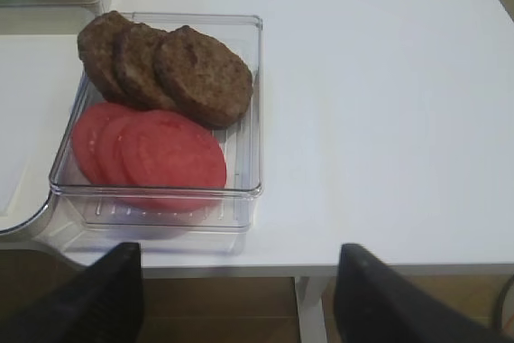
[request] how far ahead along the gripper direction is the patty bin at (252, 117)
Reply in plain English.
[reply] Ignoring sideways offset, the patty bin at (252, 117) is ahead of the fingertips along the gripper's axis by 27 centimetres.
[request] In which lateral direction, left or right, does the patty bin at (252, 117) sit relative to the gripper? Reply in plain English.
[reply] Relative to my fingers, the patty bin at (252, 117) is on my right.
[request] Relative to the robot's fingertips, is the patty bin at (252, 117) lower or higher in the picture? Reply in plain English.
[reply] In the picture, the patty bin at (252, 117) appears higher than the robot's fingertips.
